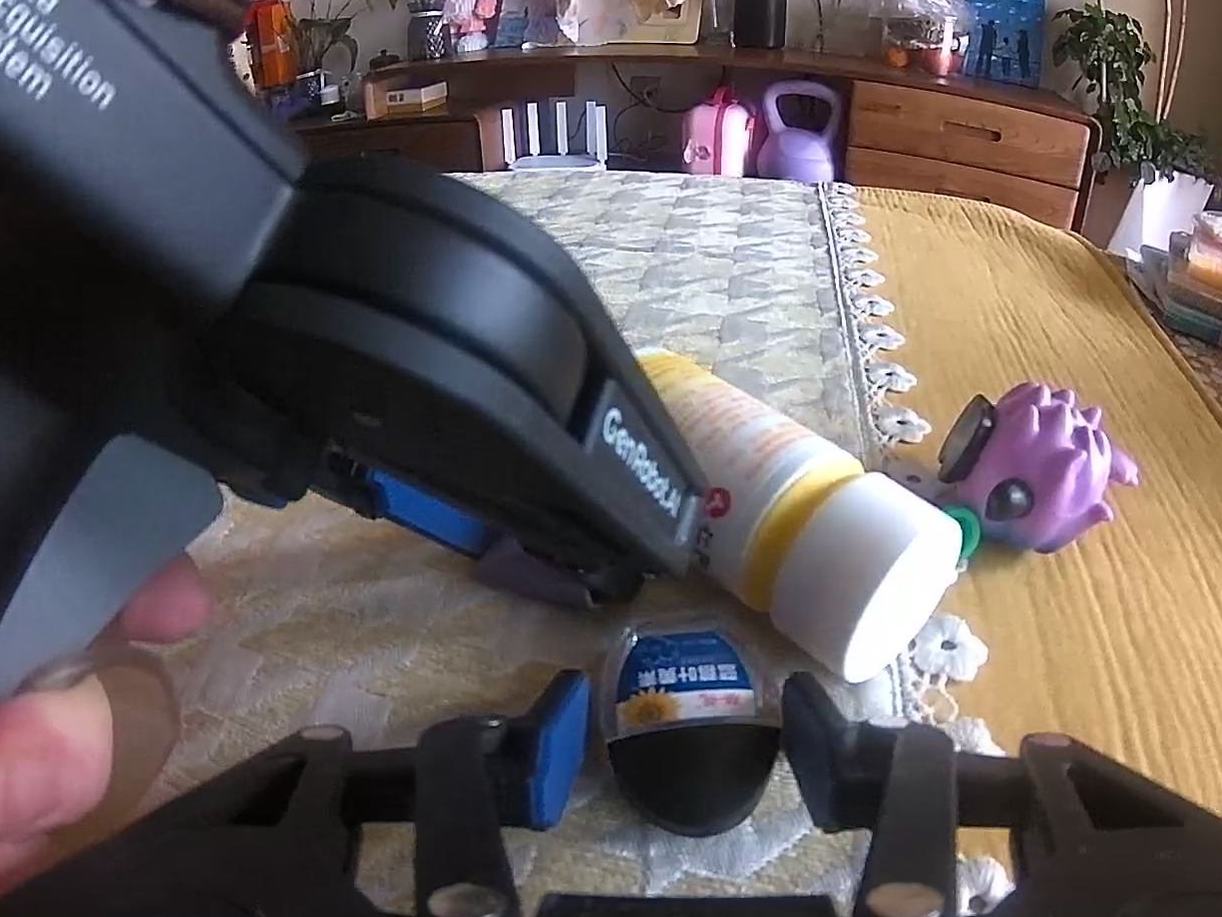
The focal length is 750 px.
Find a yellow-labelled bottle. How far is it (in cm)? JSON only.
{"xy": [807, 536], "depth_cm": 15.8}
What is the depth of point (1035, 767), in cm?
8.0
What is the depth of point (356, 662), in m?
0.18
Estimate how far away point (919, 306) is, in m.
0.35
